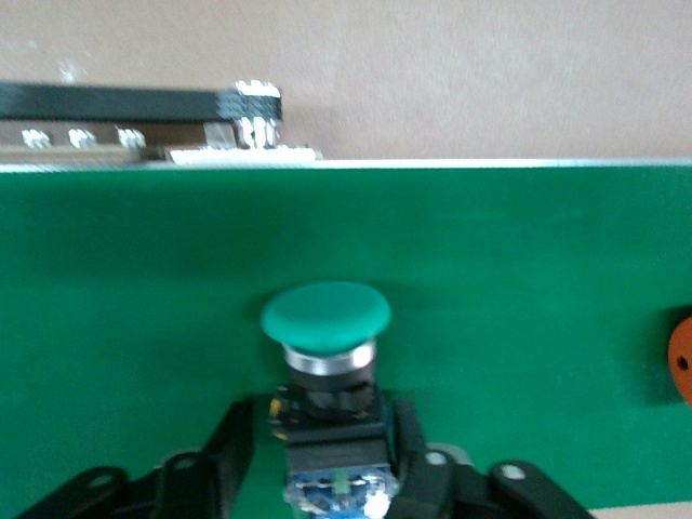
<question>I'm teleoperating. How do I nudge the gripper in its own frame to get to the green button? (Unit: cm) A rough figure will do. Say it as you would aloud.</question>
<answer>right by zero centimetres, then up by five centimetres, then back by three centimetres</answer>
